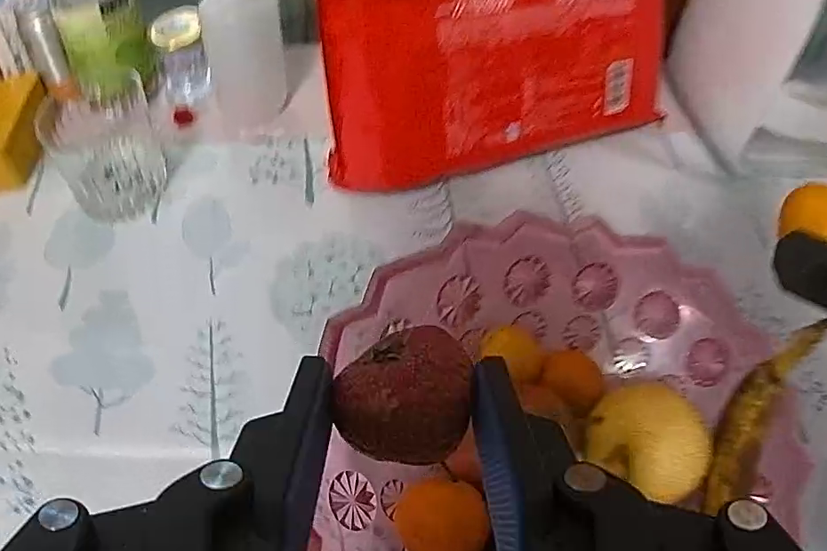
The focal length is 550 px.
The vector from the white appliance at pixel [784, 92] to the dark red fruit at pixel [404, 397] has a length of 40 cm.
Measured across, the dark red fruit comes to 3 cm.
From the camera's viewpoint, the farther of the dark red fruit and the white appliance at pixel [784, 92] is the white appliance.
